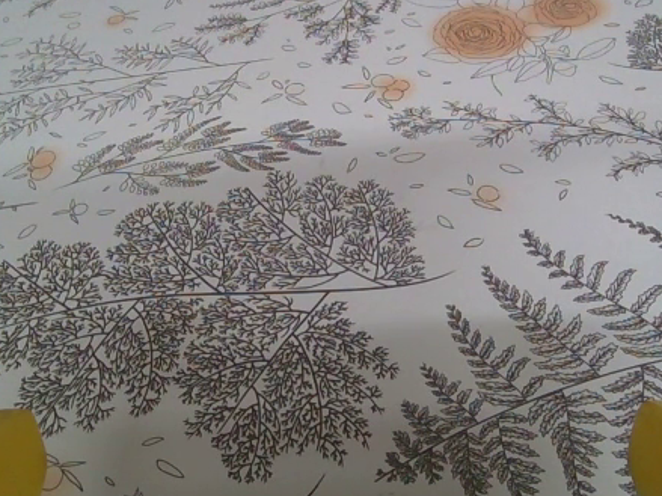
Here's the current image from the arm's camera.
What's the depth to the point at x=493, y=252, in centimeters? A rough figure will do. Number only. 19
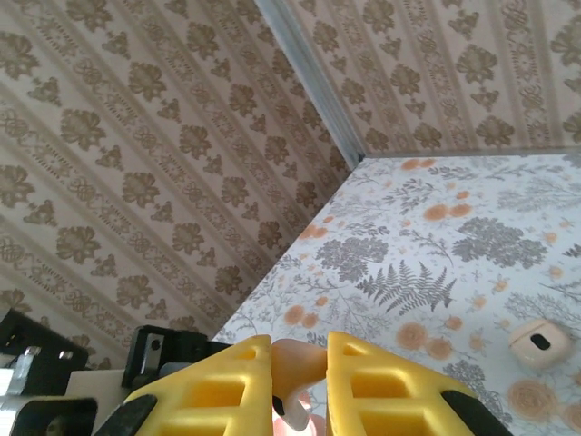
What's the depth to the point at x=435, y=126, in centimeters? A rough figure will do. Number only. 74
